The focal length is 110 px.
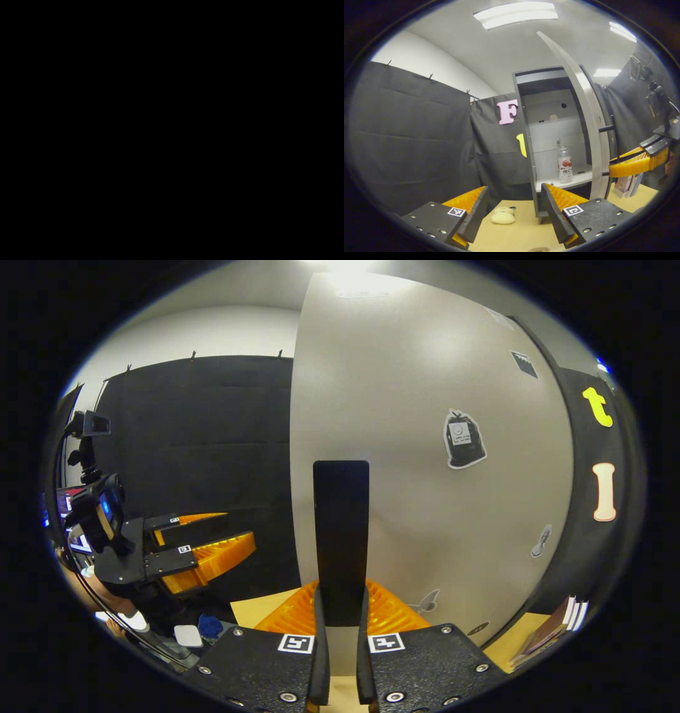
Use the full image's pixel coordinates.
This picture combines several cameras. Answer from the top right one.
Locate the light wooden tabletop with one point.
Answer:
(518, 234)

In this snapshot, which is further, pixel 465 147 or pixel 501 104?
pixel 501 104

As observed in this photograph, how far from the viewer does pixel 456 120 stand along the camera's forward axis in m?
1.064

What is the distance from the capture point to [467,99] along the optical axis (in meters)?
1.351

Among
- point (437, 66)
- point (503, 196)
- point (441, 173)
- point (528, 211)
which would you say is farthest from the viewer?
point (437, 66)

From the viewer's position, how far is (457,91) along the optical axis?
122.0cm

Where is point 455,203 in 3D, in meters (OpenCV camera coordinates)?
(-0.058, 0.091, 0.078)

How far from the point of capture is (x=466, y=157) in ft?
3.266

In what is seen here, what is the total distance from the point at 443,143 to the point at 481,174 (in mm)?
533

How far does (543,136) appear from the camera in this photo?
72.1 cm

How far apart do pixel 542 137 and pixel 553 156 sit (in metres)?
0.168

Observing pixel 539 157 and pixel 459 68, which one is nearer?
pixel 539 157

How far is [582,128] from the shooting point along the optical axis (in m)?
0.654

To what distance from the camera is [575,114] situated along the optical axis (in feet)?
2.303

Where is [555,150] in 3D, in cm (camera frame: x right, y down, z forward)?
(28.9, 18.0, 68.5)

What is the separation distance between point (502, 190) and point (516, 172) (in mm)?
272

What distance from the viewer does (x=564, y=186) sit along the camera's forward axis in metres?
0.392

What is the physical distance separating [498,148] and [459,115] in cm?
58.4
